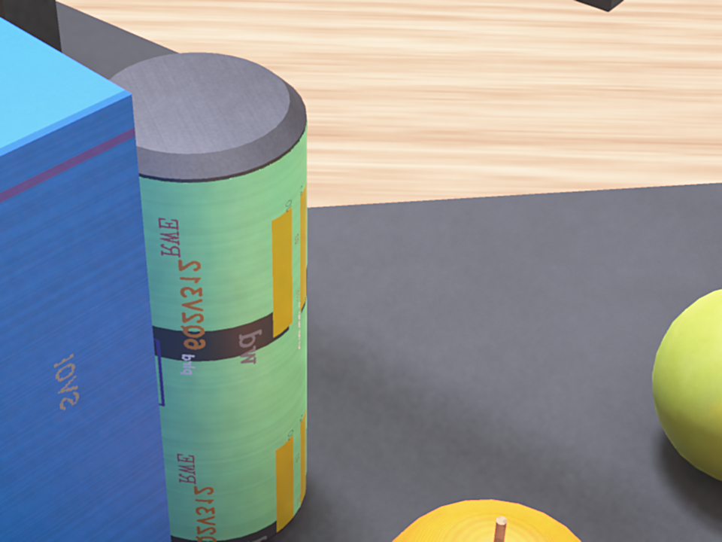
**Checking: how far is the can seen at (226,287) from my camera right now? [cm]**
33.0 centimeters.

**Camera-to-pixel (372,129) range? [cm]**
56.9 centimeters.

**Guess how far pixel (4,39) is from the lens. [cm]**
25.0 centimeters.

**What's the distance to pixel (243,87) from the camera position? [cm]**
33.3 centimeters.

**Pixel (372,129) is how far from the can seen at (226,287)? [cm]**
24.9 centimeters.

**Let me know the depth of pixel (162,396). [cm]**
35.2 centimeters.

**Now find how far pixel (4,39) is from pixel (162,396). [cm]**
12.6 centimeters.

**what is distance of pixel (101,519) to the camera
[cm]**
28.7 centimeters.

